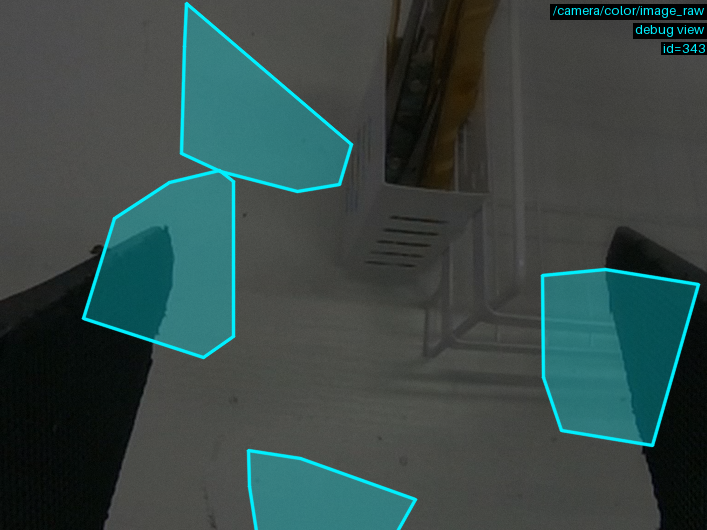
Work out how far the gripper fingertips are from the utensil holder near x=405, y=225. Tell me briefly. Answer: Something like 20.0 centimetres.
